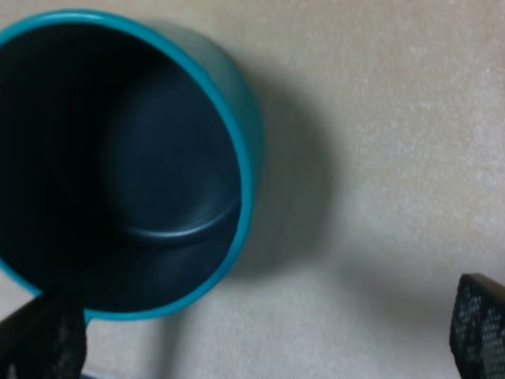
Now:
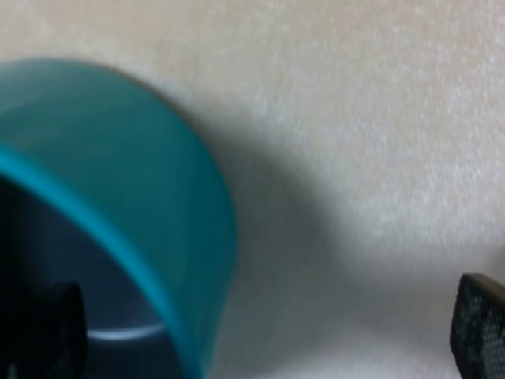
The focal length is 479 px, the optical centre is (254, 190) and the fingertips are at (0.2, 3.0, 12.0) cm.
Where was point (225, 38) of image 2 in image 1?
[264, 11]
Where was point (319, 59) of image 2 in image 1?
[325, 26]
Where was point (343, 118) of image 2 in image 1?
[340, 67]
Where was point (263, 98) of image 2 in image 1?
[287, 52]
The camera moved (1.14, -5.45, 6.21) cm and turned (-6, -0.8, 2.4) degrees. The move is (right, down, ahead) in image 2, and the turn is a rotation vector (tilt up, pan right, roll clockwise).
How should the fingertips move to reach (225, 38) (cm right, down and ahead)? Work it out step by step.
In image 1: (264, 11)
Lens distortion: small
With the camera's turn undone = (264, 11) rotated by (6, 0.8, -2.4) degrees = (262, -49)
Disparity in y = -49 - 38 = -87 px
Pixels from centre = -49 - 190 = -239 px
Depth = (focal length * move down - pixels from centre * move ahead) / disparity = (479 * (-5.45) - (-239) * 6.21) / (-87) = (-2610.55 - (-1484.19)) / (-87) = -1126.36 / (-87) = 12.9 cm
Right of the camera = (x - centre x) * depth / focal length = (225 - 254) * 12.9 / 479 = -0.8 cm
Down from the camera = (y - centre y) * depth / focal length = (38 - 190) * 12.9 / 479 = -4.1 cm
From the fingertips = (right, down, depth) - fingertips = (-0.8, -4.1, 12.9) - (0.2, 3.0, 12.0) = (-1.0, -7.1, 0.9) cm
Between the fingers? no
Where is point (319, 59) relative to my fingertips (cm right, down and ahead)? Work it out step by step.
In image 1: (325, 26)
Lens distortion: small
With the camera's turn undone = (325, 26) rotated by (6, 0.8, -2.4) degrees = (327, -36)
Disparity in y = -36 - 59 = -95 px
Pixels from centre = -36 - 190 = -226 px
Depth = (focal length * move down - pixels from centre * move ahead) / disparity = (479 * (-5.45) - (-226) * 6.21) / (-95) = (-2610.55 - (-1403.46)) / (-95) = -1207.09 / (-95) = 12.7 cm
Right of the camera = (x - centre x) * depth / focal length = (319 - 254) * 12.7 / 479 = 1.7 cm
Down from the camera = (y - centre y) * depth / focal length = (59 - 190) * 12.7 / 479 = -3.5 cm
From the fingertips = (right, down, depth) - fingertips = (1.7, -3.5, 12.7) - (0.2, 3.0, 12.0) = (1.5, -6.5, 0.7) cm
Between the fingers? no
